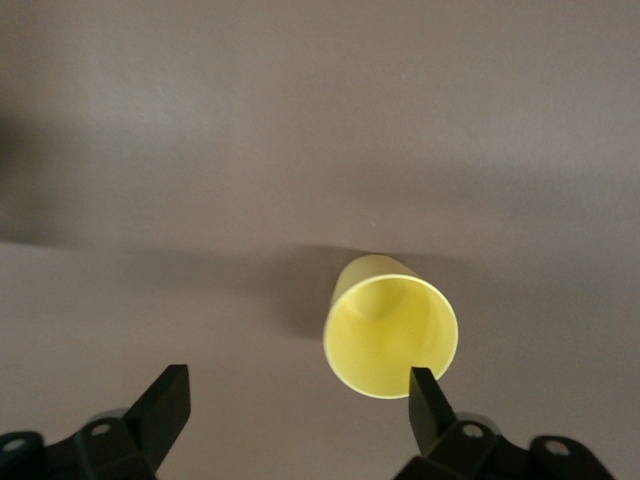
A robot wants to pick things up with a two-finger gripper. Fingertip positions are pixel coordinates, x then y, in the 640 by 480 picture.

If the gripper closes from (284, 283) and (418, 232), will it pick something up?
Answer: No

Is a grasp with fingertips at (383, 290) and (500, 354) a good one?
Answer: No

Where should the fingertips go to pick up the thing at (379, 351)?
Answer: [[317, 309], [434, 272]]

